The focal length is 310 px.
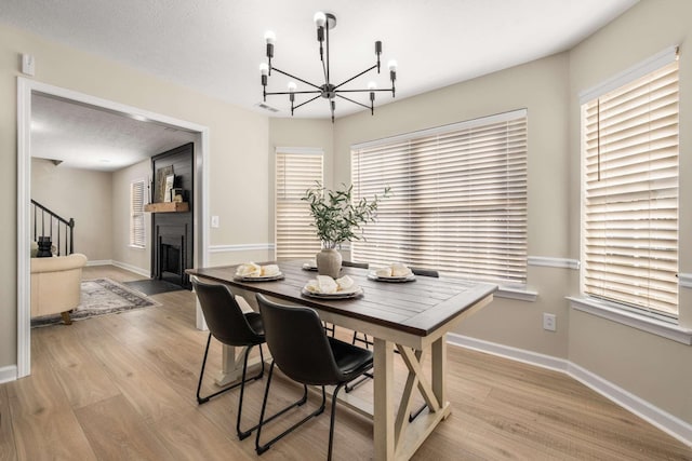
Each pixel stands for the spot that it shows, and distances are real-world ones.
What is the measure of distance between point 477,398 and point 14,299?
3400 mm

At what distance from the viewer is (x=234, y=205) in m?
3.68

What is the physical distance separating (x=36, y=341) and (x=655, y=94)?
212 inches

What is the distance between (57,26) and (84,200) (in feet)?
23.6

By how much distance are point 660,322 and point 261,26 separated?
3165 mm

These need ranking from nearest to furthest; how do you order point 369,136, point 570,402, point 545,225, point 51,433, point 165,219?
1. point 51,433
2. point 570,402
3. point 545,225
4. point 369,136
5. point 165,219

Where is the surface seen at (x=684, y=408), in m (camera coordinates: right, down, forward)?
(1.86, 0.98, 1.71)

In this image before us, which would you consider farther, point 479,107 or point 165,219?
point 165,219

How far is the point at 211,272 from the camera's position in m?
2.29

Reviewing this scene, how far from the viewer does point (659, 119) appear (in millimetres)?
1858

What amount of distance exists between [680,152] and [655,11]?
2.87ft

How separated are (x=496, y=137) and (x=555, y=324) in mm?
1668

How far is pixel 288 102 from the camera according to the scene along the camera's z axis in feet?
11.7

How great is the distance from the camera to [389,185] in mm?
3605

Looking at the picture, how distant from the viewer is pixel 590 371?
2277 mm

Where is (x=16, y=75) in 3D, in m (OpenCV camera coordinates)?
(-2.41, -1.14, 2.27)

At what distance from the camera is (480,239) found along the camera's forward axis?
294 cm

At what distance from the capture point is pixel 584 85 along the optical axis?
233 cm

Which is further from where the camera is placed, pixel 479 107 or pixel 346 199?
pixel 479 107

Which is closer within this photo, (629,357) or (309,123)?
(629,357)

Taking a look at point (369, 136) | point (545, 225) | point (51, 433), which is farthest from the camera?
point (369, 136)

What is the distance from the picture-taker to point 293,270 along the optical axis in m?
2.43

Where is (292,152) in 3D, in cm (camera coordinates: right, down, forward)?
(-70, -102, 407)
